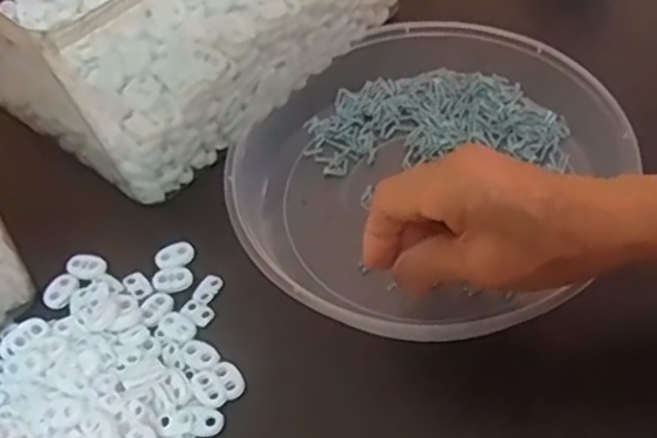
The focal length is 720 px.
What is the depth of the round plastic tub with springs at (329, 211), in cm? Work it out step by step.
Edges: (225, 171), (640, 171)
True size ≈ 25.1 cm
Size in pixels = 640 - 225 = 415 px
Depth = focal length * true size / size in pixels = 720 * 25.1 / 415 = 43.5 cm
